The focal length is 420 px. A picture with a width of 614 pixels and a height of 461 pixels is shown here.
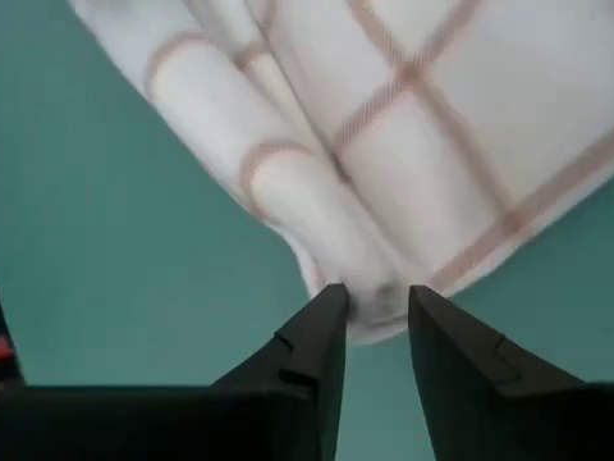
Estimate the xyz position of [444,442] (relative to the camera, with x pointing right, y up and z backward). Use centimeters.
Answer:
(2.7, -4.2, -8.0)

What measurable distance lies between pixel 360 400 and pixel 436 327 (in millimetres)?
138

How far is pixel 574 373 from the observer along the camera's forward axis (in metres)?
0.146

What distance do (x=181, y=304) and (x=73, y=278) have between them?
0.128 m

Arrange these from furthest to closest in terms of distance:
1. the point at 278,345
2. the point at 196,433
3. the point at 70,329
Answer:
the point at 70,329
the point at 278,345
the point at 196,433

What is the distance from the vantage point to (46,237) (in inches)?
14.01

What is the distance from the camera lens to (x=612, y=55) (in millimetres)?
122

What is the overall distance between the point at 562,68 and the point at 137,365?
31.4 centimetres

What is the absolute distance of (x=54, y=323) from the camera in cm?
37.3

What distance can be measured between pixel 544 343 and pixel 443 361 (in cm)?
9.8

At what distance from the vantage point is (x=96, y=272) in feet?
1.057

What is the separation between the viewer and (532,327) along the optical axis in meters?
0.153

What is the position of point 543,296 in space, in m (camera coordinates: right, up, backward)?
(0.089, -0.025, -0.150)

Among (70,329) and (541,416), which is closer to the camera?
(541,416)

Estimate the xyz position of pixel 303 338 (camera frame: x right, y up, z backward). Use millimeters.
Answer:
(0, -19, -73)

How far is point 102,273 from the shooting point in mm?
317

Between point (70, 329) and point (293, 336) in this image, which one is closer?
point (293, 336)

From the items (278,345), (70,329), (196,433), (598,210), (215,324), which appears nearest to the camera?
(196,433)

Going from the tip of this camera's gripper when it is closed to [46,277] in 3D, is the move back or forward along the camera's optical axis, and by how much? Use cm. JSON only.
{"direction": "forward", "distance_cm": 25.8}

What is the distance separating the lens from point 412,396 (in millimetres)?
188

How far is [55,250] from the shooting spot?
1.152 ft

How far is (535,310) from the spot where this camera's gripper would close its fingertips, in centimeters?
8.2

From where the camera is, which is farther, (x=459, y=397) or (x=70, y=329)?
(x=70, y=329)

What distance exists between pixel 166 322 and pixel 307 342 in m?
0.235

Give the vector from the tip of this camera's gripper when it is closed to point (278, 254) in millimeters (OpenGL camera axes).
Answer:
(-32, 7, -109)

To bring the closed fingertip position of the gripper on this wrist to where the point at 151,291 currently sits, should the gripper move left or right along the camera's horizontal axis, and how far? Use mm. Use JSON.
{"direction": "left", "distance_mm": 122}

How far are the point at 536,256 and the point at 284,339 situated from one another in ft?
0.385
